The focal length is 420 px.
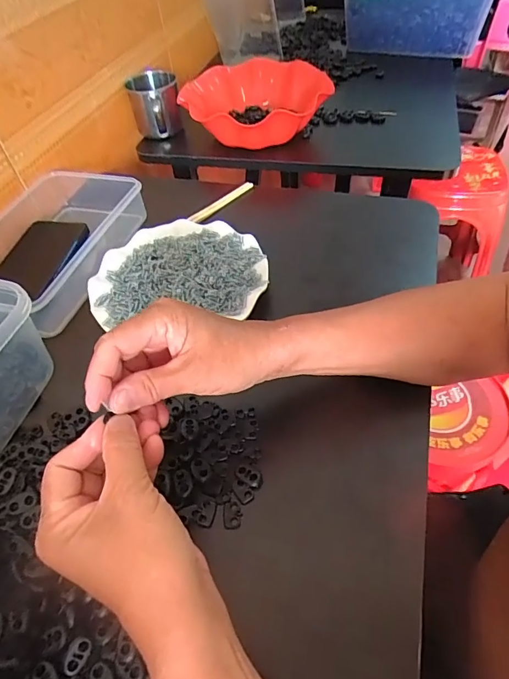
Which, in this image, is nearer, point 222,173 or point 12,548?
point 12,548

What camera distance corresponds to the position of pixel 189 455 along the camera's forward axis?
1.081 feet

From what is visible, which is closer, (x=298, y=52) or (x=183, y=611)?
(x=183, y=611)

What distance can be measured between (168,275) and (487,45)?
241.0 cm

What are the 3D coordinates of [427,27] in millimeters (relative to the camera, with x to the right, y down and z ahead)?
(332, -597, 813)

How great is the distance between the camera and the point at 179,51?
890 mm

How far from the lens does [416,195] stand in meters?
1.075

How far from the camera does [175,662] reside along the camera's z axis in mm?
186

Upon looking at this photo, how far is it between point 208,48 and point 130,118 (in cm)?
32.8

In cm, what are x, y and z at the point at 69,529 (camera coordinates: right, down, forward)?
(-9.6, 9.9, 22.1)

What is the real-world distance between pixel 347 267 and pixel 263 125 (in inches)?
10.61

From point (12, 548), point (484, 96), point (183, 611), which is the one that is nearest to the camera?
point (183, 611)

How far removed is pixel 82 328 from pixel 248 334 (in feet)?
0.696

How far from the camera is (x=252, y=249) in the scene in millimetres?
462

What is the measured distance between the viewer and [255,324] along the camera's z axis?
0.986 ft

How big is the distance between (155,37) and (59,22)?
0.278 metres

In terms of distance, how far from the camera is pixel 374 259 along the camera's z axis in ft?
1.571

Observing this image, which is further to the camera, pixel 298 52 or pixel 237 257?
pixel 298 52

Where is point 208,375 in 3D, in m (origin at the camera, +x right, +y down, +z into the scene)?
(-0.029, 0.023, 0.271)

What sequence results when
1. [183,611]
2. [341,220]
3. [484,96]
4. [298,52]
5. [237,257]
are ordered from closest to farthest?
[183,611] → [237,257] → [341,220] → [298,52] → [484,96]

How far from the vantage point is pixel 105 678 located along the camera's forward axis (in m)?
0.249

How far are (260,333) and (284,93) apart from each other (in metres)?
0.655

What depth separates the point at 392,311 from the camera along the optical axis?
32.3 cm
